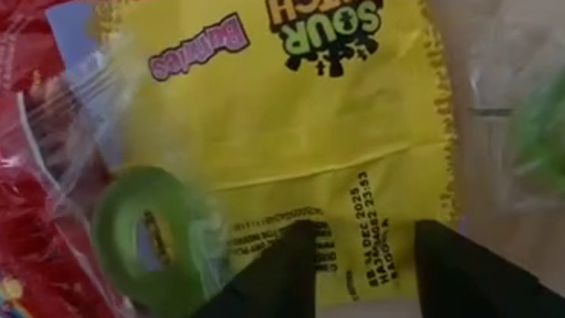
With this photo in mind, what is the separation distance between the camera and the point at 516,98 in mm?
96

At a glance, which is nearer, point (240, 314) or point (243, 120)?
point (240, 314)

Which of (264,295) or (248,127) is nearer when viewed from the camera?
(264,295)

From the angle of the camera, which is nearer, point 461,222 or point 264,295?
point 264,295

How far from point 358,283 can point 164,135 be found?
2.05 inches

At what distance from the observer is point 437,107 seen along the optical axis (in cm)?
9.6

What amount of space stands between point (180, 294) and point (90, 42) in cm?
5.7

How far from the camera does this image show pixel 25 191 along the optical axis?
0.112 meters

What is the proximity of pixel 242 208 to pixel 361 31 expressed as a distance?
0.142 feet

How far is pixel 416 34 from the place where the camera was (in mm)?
93

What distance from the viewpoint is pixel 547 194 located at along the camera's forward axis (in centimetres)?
9.8

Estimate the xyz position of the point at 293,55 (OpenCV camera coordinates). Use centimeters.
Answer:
(0.2, -2.0, 9.6)

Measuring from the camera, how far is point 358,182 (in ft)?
0.329

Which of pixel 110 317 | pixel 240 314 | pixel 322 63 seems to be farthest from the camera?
pixel 110 317

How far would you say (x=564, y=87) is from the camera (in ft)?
0.306

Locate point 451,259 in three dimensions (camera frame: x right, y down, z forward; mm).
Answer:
(29, 17, 83)

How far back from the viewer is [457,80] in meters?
0.099

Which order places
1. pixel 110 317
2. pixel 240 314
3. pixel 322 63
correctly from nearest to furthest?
pixel 240 314
pixel 322 63
pixel 110 317

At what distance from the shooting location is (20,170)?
0.364 feet

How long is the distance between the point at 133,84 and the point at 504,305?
3.21 inches

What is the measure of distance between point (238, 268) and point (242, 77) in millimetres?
41

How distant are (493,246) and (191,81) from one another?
0.072m

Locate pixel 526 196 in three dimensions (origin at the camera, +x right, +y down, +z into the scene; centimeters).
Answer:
(5.1, 0.8, 9.9)
